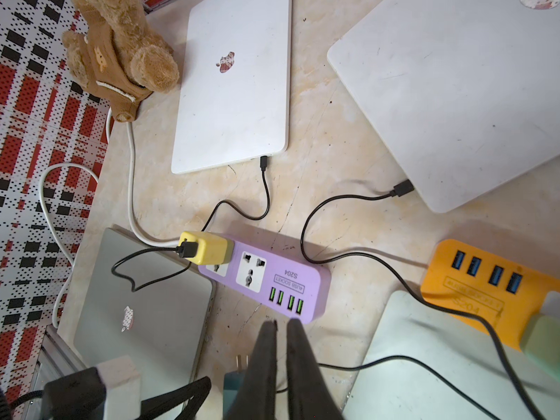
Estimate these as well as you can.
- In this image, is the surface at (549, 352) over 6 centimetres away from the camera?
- Yes.
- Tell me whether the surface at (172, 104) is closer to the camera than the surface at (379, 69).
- No.
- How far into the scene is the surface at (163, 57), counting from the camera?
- 36.0 centimetres.
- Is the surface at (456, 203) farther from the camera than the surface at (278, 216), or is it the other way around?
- The surface at (278, 216).
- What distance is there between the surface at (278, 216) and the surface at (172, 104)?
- 32.1 centimetres.
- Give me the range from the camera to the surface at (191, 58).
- 40.9 centimetres.
